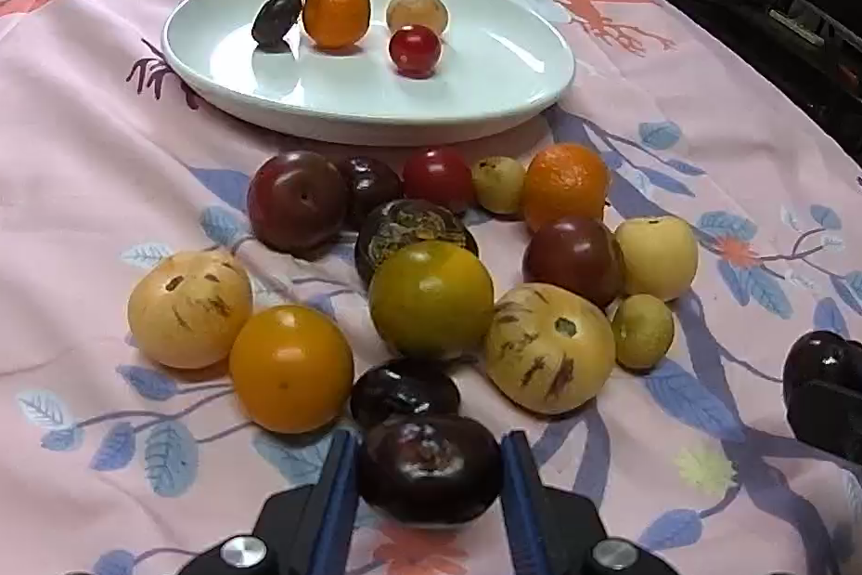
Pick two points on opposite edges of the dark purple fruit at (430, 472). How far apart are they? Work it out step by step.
Physical size ~ 2.3 cm
Opposite edges: (430, 415), (430, 525)
Size in the image = 525 - 415 = 110 px
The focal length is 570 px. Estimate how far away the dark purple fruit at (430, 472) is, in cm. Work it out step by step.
Depth = focal length * physical size / size in the image = 570 * 2.3 / 110 = 11.9 cm
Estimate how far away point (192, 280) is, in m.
0.17
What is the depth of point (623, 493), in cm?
16.9
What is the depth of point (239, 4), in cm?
35.1
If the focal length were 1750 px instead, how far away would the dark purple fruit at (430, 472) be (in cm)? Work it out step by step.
Depth = focal length * physical size / size in the image = 1750 * 2.3 / 110 = 36.6 cm
